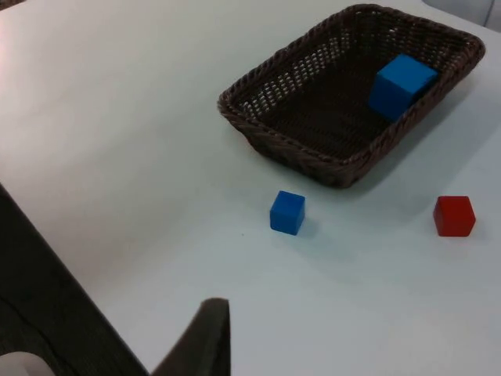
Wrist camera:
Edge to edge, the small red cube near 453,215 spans 3.9 cm.
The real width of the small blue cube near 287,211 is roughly 3.5 cm.
